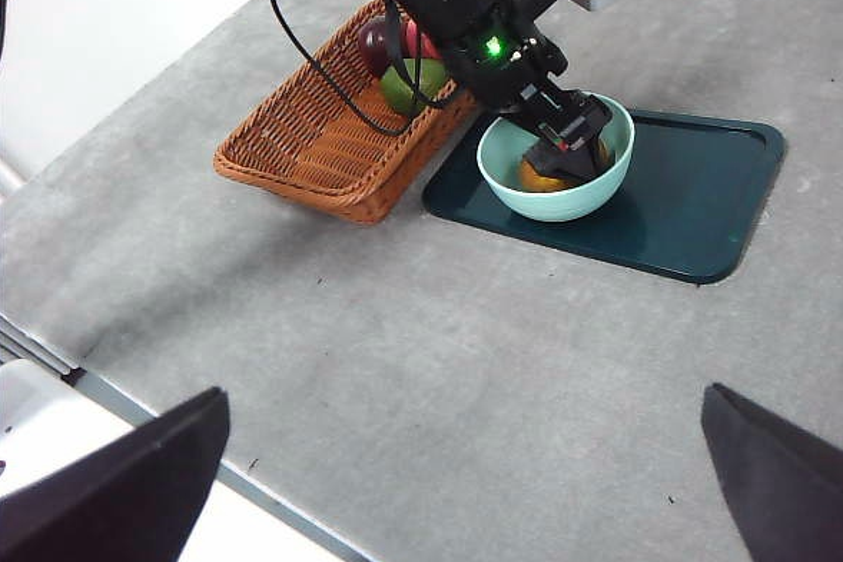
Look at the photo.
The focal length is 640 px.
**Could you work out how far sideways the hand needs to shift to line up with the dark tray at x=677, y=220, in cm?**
right by 15.7

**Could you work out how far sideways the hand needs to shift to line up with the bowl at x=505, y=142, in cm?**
right by 3.3

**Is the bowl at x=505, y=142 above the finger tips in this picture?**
yes

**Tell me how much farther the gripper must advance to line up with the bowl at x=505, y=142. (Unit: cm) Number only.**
41.7

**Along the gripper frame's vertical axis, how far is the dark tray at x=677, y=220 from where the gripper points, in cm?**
down by 8.0

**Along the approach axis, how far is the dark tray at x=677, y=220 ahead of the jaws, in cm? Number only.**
35.1

